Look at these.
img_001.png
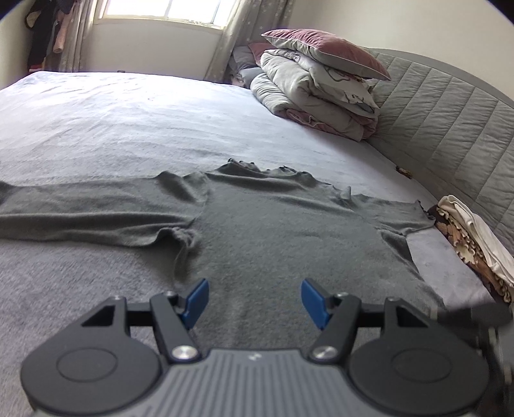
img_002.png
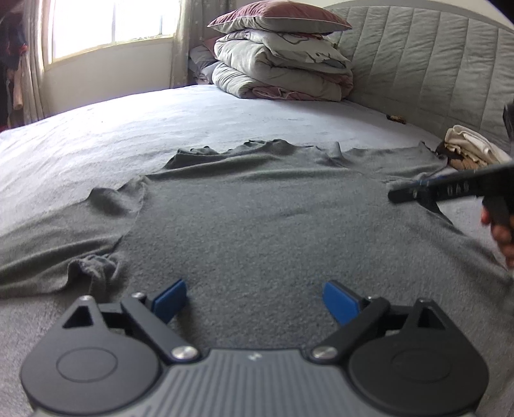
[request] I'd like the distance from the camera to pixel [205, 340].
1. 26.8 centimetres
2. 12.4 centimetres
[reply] 2.
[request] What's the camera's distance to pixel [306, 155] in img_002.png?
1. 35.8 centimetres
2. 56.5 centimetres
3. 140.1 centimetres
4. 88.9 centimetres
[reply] 1.
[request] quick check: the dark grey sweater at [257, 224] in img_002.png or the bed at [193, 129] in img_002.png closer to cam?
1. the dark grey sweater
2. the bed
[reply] 1.
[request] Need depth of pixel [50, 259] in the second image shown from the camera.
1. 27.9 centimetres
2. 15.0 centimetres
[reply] 2.
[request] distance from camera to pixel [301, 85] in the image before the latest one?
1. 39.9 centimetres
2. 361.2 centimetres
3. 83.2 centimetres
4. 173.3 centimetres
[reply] 3.
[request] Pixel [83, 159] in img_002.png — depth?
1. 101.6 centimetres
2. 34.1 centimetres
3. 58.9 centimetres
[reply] 2.
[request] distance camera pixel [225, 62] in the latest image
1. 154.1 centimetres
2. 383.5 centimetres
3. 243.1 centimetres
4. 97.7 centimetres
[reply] 4.
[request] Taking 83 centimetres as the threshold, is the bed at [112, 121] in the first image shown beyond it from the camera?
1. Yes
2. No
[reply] 2.
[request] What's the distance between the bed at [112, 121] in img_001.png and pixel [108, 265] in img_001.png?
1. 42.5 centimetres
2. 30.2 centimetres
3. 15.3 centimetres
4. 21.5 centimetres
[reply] 1.
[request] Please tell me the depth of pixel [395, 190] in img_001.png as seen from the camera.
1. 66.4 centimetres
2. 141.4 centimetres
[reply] 1.
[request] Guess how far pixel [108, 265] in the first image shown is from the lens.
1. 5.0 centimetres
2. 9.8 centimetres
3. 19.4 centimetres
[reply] 3.
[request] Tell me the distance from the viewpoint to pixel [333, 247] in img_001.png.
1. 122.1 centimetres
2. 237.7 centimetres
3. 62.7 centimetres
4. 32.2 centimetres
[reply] 4.
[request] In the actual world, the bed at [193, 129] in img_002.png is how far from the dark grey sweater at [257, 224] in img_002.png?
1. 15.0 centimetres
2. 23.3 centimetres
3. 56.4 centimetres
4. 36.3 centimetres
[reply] 4.
